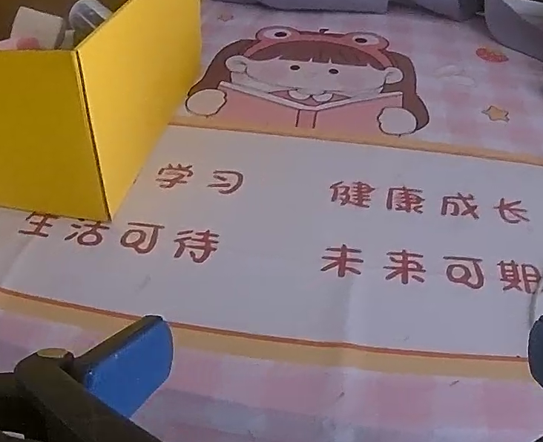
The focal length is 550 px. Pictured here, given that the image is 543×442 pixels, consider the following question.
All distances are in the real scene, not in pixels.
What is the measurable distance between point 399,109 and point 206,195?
0.630 feet

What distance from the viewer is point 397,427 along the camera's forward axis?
0.242 metres

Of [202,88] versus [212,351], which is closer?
[212,351]

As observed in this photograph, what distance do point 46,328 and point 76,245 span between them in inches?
2.51

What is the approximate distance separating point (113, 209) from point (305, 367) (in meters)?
0.161

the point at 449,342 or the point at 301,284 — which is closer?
the point at 449,342

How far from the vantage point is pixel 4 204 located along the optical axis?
0.352 metres

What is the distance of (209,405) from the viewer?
25.4cm

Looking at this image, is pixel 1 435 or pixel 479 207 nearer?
pixel 1 435

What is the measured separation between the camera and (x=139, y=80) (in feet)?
1.176

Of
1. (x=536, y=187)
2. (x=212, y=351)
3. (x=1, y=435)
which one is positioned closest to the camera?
(x=1, y=435)

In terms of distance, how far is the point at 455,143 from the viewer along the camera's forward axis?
417mm

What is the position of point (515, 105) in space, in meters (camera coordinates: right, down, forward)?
(0.223, -0.105, 0.467)

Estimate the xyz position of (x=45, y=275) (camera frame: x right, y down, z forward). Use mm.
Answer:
(-135, 33, 311)

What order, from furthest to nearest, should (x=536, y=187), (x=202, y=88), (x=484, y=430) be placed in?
(x=202, y=88) → (x=536, y=187) → (x=484, y=430)

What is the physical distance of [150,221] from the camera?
347 millimetres

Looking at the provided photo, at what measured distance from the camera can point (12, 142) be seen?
0.314 meters

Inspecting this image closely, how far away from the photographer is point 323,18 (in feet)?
2.001

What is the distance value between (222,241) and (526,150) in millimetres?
257

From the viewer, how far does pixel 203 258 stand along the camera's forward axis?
0.323 meters

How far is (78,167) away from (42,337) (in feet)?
0.335

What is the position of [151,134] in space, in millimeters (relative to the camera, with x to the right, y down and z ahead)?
(-89, -63, 399)

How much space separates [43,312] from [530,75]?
1.636 ft
